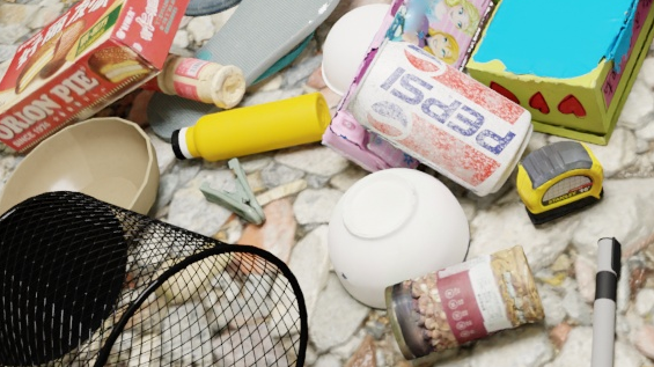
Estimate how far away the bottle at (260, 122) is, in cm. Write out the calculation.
Edge pixels: (172, 146), (330, 113)
Real size: about 14.7 cm
Size in the image = sqrt((330 - 172)^2 + (146 - 113)^2) = 161 px
Focal length: about 1060 px
Distance from the camera = focal length * real size / size in the image = 1060 * 14.7 / 161 = 96.8 cm
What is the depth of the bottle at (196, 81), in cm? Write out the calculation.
Edge pixels: (161, 70), (245, 92)
Real size: about 8.1 cm
Size in the image = sqrt((245 - 161)^2 + (92 - 70)^2) = 87 px
Distance from the camera = focal length * real size / size in the image = 1060 * 8.1 / 87 = 98.7 cm
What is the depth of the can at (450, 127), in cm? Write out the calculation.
Edge pixels: (365, 72), (518, 160)
Real size: about 14.1 cm
Size in the image = sqrt((518 - 365)^2 + (160 - 72)^2) = 177 px
Distance from the camera = focal length * real size / size in the image = 1060 * 14.1 / 177 = 84.4 cm
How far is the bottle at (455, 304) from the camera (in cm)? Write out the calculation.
Edge pixels: (393, 332), (536, 285)
Real size: about 11.0 cm
Size in the image = sqrt((536 - 393)^2 + (332 - 285)^2) = 151 px
Distance from the camera = focal length * real size / size in the image = 1060 * 11.0 / 151 = 77.2 cm
